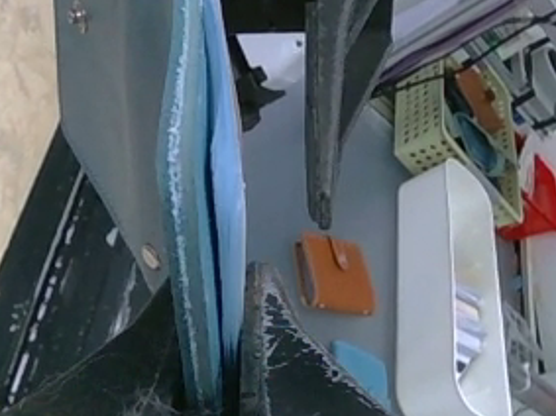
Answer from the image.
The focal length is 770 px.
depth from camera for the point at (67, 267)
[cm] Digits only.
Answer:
58.4
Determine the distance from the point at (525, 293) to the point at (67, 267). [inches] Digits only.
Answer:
114.9
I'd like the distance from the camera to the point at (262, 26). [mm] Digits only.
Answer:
216
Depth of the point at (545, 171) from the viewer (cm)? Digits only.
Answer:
345.9
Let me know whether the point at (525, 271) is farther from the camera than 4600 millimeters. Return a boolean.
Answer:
false
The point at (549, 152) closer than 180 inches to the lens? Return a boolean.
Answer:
true
